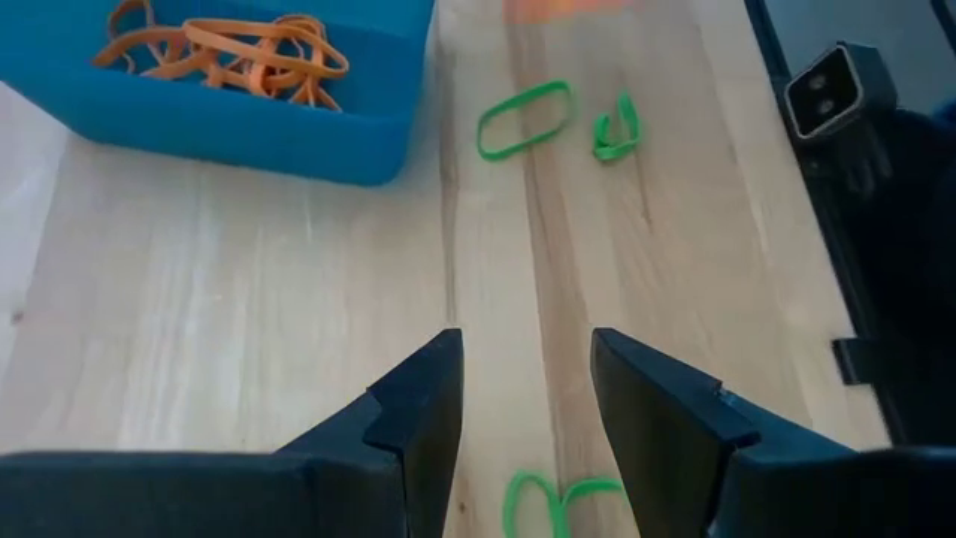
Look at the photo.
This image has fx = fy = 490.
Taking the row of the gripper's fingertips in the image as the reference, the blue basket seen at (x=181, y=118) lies above it.
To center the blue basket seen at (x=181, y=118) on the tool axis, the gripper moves 14cm left and 5cm up.
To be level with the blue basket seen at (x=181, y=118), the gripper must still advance 12cm.
